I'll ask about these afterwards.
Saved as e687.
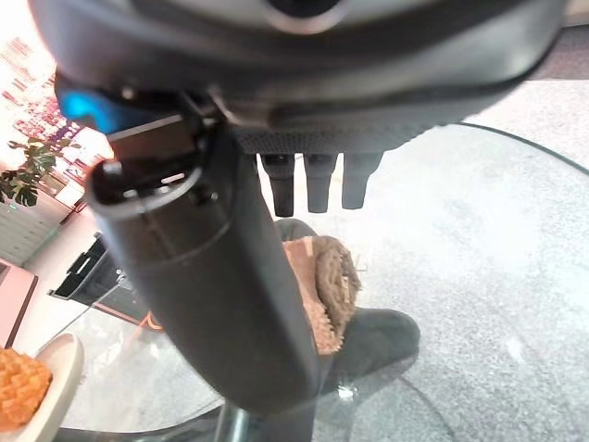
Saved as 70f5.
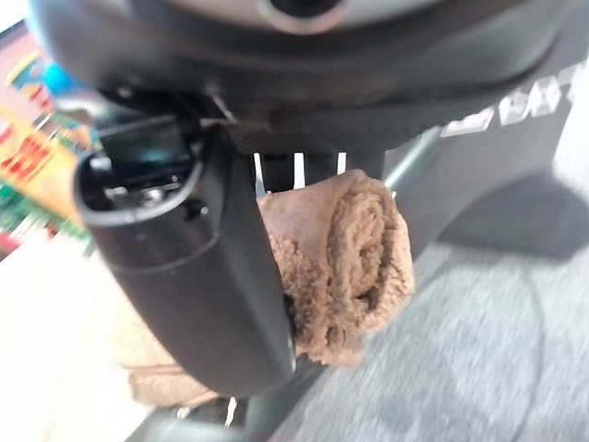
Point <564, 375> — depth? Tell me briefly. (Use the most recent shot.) The depth is 11.6 centimetres.
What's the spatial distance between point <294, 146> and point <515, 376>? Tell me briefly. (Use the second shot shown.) 14.3 centimetres or so.
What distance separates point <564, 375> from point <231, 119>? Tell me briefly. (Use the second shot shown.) Somewhere around 16.5 centimetres.
